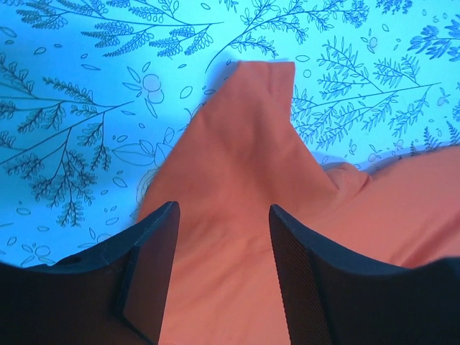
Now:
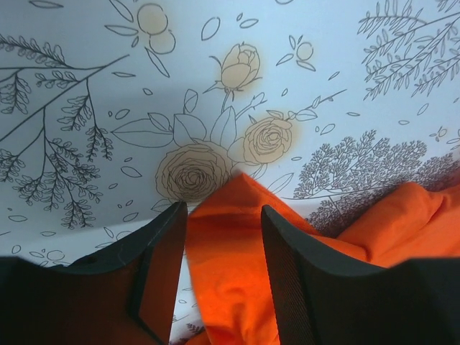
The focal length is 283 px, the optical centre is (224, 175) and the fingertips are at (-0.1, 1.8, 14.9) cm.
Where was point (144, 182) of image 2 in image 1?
[128, 192]
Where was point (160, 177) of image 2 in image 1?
[140, 189]
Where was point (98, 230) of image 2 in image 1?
[84, 230]
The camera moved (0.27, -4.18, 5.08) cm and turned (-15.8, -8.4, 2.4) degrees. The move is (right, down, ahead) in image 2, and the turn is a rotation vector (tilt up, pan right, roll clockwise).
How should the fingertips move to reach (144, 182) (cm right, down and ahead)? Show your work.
In image 1: (128, 192)
Lens distortion: small
With the camera's turn undone = (128, 192) rotated by (15.8, 8.4, -2.4) degrees = (170, 117)
Parallax in y = 117 - 182 = -65 px
Pixels from centre = 117 - 175 = -58 px
Depth = (focal length * move down - pixels from centre * move ahead) / parallax = (283 * (-4.18) - (-58) * 5.08) / (-65) = (-1182.94 - (-294.64)) / (-65) = -888.3 / (-65) = 13.7 cm
Right of the camera = (x - centre x) * depth / focal length = (144 - 224) * 13.7 / 283 = -3.9 cm
Down from the camera = (y - centre y) * depth / focal length = (182 - 175) * 13.7 / 283 = 0.3 cm
Offset = (right, down, depth) - fingertips = (-3.9, 0.3, 13.7) - (-0.1, 1.8, 14.9) = (-3.8, -1.5, -1.2) cm
Would the fingertips close on that exact spot? no
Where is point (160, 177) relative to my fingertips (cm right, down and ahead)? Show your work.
In image 1: (140, 189)
Lens distortion: small
With the camera's turn undone = (140, 189) rotated by (15.8, 8.4, -2.4) degrees = (181, 113)
Parallax in y = 113 - 177 = -64 px
Pixels from centre = 113 - 175 = -62 px
Depth = (focal length * move down - pixels from centre * move ahead) / parallax = (283 * (-4.18) - (-62) * 5.08) / (-64) = (-1182.94 - (-314.96)) / (-64) = -867.98 / (-64) = 13.6 cm
Right of the camera = (x - centre x) * depth / focal length = (160 - 224) * 13.6 / 283 = -3.1 cm
Down from the camera = (y - centre y) * depth / focal length = (177 - 175) * 13.6 / 283 = 0.1 cm
Offset = (right, down, depth) - fingertips = (-3.1, 0.1, 13.6) - (-0.1, 1.8, 14.9) = (-3.0, -1.7, -1.3) cm
Would the fingertips close on that exact spot? no
